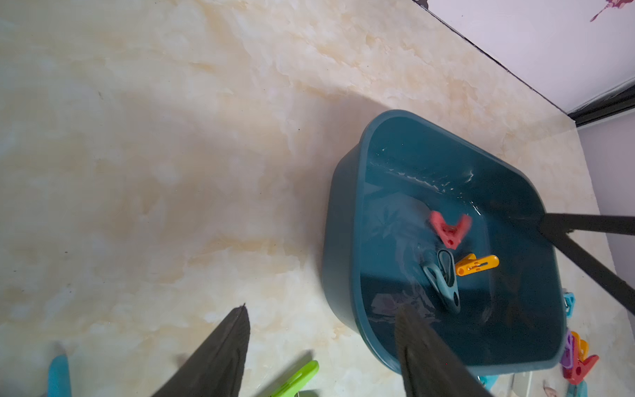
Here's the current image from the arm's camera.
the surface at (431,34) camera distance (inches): 13.6
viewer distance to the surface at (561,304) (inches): 8.8
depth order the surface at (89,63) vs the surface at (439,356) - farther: surface at (89,63)
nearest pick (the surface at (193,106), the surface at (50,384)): surface at (50,384)
